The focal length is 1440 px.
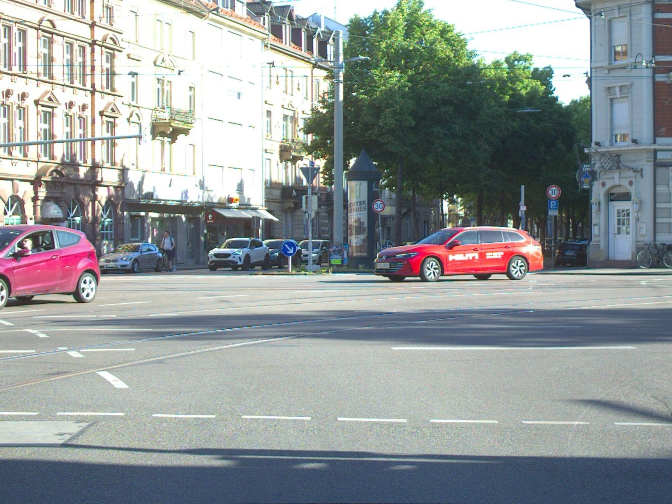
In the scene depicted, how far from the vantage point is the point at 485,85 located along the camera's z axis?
226ft

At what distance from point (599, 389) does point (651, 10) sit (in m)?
47.1

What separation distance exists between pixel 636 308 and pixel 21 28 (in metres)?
47.0

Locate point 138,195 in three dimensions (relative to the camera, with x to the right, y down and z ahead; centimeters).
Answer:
(-1051, -297, 7670)

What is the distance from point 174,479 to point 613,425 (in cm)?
391

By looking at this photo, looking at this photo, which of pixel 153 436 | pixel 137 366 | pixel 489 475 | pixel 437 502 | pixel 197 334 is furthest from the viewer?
pixel 197 334

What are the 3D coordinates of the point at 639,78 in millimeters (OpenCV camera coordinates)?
(12308, -6979, 58388)

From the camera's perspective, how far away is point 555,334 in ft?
63.1

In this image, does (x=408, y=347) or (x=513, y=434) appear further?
(x=408, y=347)

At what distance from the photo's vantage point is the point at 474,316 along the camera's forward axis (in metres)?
22.7

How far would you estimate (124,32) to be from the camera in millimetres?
75075

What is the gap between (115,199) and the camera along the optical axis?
243ft

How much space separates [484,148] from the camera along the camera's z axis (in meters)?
69.4

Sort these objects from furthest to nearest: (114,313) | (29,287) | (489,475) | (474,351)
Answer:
(29,287)
(114,313)
(474,351)
(489,475)

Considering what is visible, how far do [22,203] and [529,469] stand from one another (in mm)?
59376

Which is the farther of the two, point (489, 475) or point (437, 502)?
point (489, 475)

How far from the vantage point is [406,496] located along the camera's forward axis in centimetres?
795

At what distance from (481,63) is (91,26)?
769 inches

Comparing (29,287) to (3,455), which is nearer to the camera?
(3,455)

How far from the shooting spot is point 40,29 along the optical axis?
2640 inches

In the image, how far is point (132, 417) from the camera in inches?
420

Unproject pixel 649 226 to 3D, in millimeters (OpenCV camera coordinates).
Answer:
(12589, -1029, 57883)

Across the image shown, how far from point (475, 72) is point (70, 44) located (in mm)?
19630
